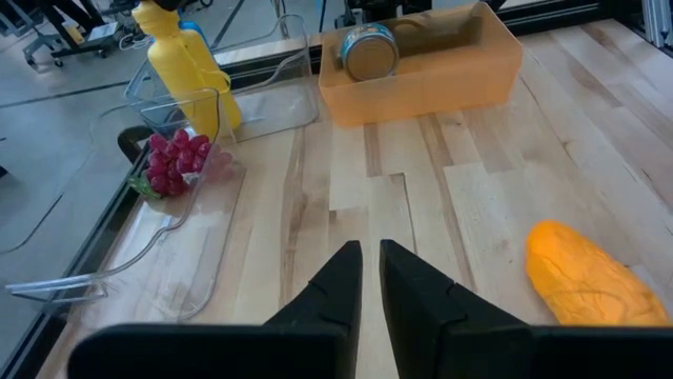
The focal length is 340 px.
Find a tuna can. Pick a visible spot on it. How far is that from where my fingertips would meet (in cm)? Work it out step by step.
Where the fingertips would meet: at (371, 252), depth ~ 11.0 cm
Tuna can: at (370, 56), depth ~ 49.7 cm
Ahead = object depth - fingertip depth = 49.7 - 11.0 = 38.7 cm
Right of the fingertips ~ 3.5 cm
Down from the fingertips ~ -21.8 cm
Straight-line distance = sqrt(ahead**2 + right**2 + down**2) = sqrt(38.7**2 + 3.5**2 + (-21.8)**2) = 44.6 cm
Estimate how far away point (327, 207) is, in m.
0.381
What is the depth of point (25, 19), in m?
3.795
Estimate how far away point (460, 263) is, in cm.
30.3
